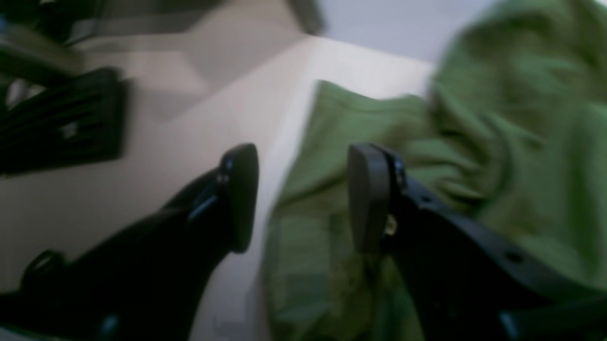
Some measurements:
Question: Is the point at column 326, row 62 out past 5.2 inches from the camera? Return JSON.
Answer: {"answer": true}

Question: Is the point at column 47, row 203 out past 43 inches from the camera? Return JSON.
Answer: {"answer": false}

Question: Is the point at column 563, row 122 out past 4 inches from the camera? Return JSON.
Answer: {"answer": true}

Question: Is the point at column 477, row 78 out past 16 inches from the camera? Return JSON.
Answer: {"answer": false}

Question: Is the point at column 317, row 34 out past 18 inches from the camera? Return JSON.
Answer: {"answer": false}

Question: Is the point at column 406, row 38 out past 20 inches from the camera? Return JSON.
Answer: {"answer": false}

